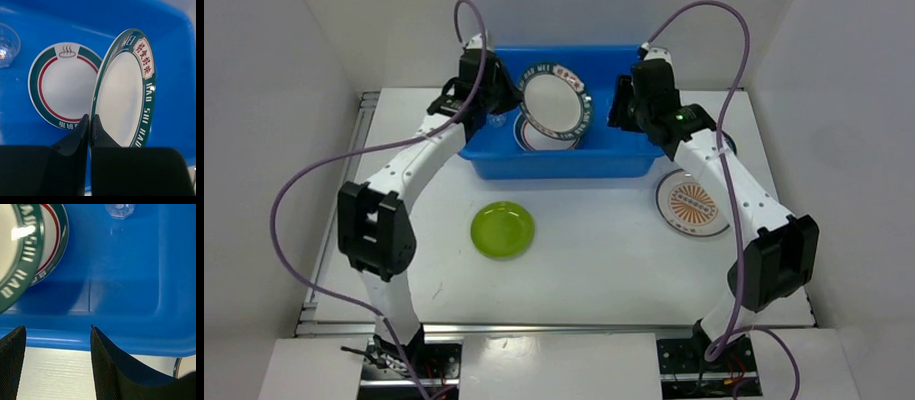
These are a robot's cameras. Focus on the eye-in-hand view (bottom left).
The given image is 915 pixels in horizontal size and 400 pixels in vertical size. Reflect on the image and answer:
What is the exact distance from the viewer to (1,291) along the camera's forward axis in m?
0.248

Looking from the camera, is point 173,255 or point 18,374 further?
point 173,255

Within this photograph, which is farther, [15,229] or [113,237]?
[113,237]

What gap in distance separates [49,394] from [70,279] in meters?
0.198

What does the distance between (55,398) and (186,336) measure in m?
0.248

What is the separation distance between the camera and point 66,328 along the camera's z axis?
39.3cm

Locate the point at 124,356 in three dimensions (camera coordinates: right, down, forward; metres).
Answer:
(0.010, 0.022, 0.099)

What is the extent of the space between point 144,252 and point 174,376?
0.194m

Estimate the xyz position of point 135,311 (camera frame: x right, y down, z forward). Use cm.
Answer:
(5.9, 1.5, 38.6)

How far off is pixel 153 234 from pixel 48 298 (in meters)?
0.203

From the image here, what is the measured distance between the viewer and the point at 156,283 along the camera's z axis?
386 millimetres

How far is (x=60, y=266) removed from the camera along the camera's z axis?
40.6cm

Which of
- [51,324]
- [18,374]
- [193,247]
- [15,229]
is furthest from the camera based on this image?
[51,324]

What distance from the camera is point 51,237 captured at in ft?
1.257

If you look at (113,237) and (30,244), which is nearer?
(30,244)

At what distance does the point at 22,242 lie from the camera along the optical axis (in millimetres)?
248

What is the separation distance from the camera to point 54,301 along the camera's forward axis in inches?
15.85

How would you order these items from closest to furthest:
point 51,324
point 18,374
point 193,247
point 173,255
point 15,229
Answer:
point 18,374 → point 15,229 → point 193,247 → point 173,255 → point 51,324

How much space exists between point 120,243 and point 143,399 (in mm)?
368

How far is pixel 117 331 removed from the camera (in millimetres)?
385

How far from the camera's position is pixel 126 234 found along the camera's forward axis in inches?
15.71

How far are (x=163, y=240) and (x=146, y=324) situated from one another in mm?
136

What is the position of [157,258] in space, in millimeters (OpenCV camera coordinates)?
(93, -69, 389)
